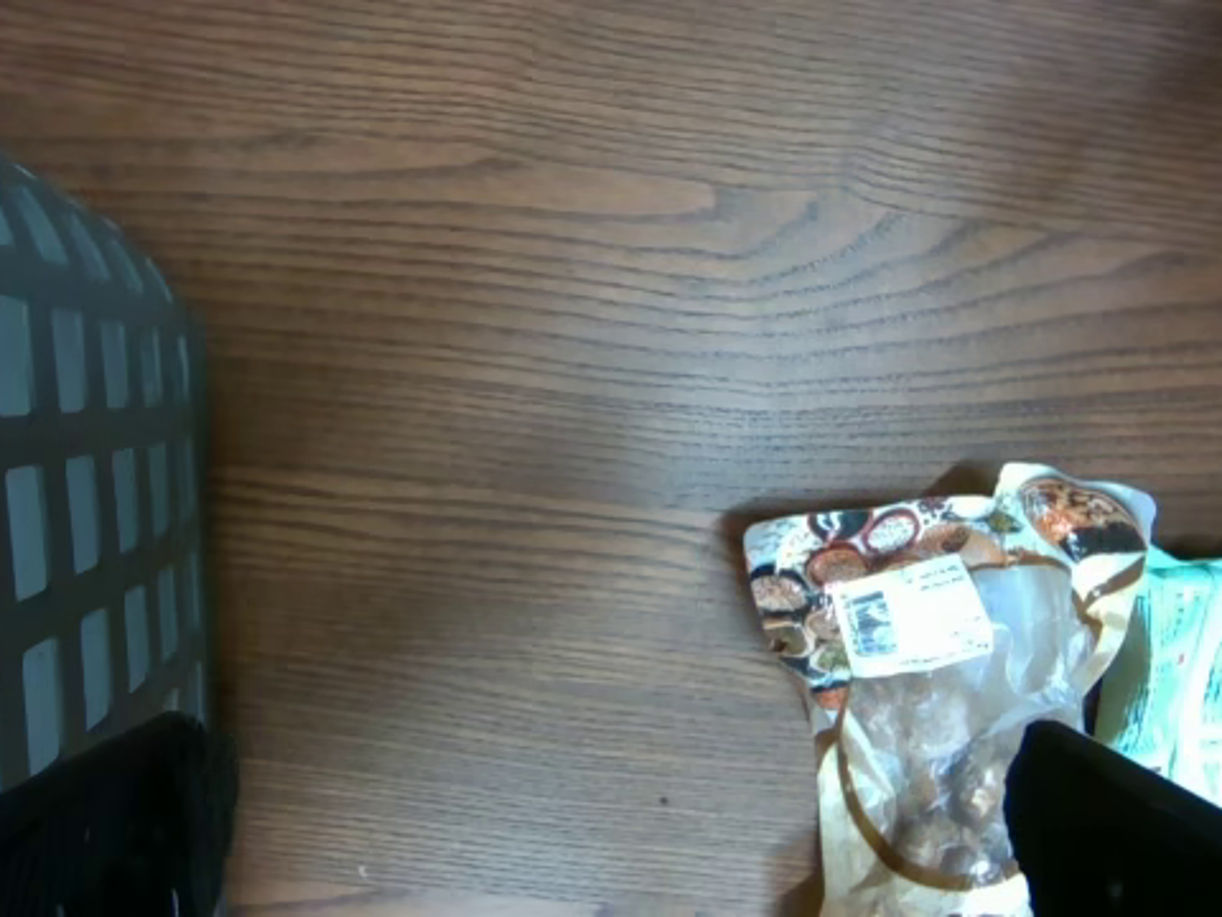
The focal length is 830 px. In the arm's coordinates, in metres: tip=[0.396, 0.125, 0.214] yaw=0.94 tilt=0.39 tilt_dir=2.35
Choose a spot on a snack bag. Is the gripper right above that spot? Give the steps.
Snack bag: pixel (945, 602)
Going straight down, the gripper lands at: (578, 511)
Gap right in the picture ≈ 0.127 m
Gap up in the picture ≈ -0.027 m
Picture right, in the arm's axes = (cos(yaw), sin(yaw)) = (cos(0.94), sin(0.94)) = (0.590, 0.808)
Picture up, in the arm's axes = (-sin(yaw), cos(yaw)) = (-0.808, 0.590)
Move = gap right × picture right + gap up × picture up = 0.127 × (0.590, 0.808) + (-0.027) × (-0.808, 0.590) = (0.097, 0.087) m
New position = tip + move = (0.396, 0.125) + (0.097, 0.087) = (0.493, 0.212) m
Distance to move = √(0.097² + 0.087²) = 0.130 m
Lined up (within 0.02 m)? 0.130 ≥ 0.02, so no
